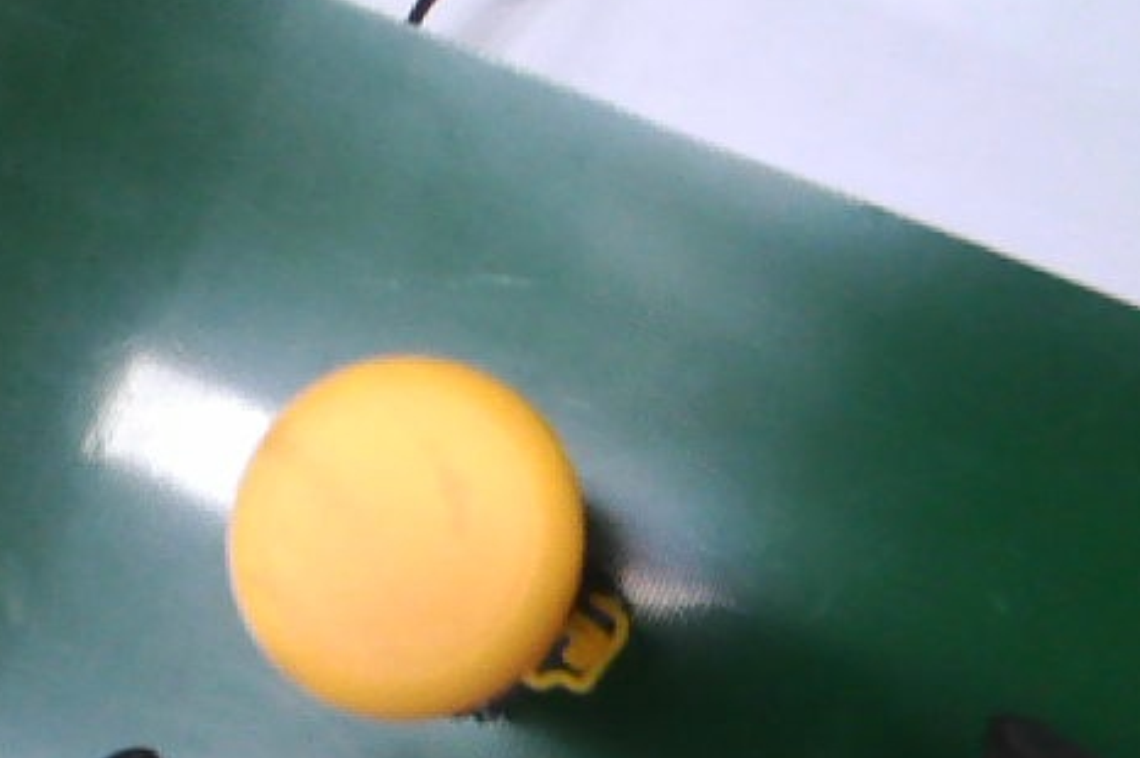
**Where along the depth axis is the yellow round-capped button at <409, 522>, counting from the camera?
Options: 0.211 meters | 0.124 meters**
0.124 meters

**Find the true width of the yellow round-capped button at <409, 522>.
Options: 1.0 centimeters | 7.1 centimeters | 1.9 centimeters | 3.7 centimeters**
3.7 centimeters

